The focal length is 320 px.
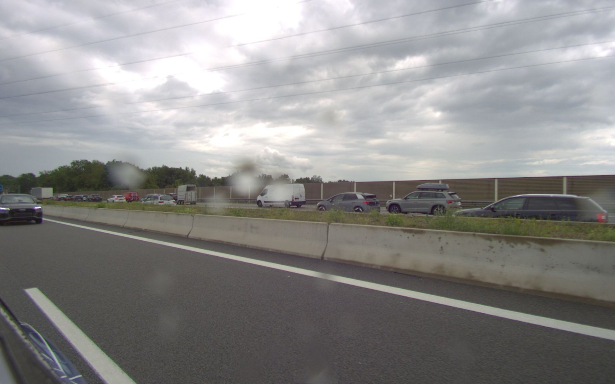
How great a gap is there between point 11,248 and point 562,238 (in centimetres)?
1335

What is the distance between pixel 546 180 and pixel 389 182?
559 inches

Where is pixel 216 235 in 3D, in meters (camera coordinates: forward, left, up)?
(10.12, 2.75, -1.38)

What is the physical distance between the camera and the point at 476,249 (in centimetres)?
528

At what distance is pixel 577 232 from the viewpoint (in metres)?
5.75

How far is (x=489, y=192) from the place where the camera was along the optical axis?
30.1 meters

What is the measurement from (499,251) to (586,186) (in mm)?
28784

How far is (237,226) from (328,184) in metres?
32.5

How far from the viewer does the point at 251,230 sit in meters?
9.07

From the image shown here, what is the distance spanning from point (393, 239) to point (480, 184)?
28.8 metres

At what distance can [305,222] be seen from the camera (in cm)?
796

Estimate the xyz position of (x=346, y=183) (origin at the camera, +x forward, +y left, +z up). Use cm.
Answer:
(3987, -547, 93)

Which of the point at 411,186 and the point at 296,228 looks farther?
the point at 411,186

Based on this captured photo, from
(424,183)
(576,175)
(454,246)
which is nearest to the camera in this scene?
(454,246)

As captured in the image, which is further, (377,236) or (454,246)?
(377,236)

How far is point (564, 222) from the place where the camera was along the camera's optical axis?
7.71 metres

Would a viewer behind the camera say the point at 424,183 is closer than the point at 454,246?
No

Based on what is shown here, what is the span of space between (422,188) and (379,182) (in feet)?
16.5

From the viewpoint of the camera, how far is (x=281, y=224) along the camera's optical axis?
8.32 metres

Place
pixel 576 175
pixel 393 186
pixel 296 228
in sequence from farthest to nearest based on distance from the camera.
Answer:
pixel 393 186 → pixel 576 175 → pixel 296 228

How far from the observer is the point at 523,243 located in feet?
16.0

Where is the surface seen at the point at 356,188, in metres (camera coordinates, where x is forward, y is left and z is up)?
(39.04, -6.52, 0.34)

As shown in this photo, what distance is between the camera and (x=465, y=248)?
5.38 meters
